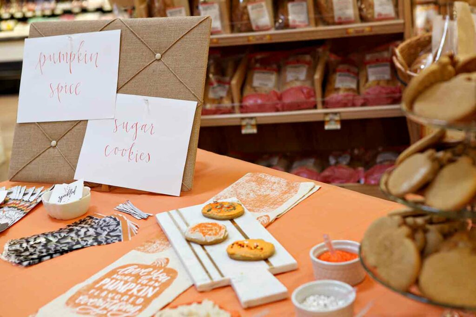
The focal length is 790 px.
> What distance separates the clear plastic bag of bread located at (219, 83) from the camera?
around 9.3ft
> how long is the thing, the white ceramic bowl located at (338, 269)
around 0.3ft
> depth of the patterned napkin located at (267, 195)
around 5.7ft
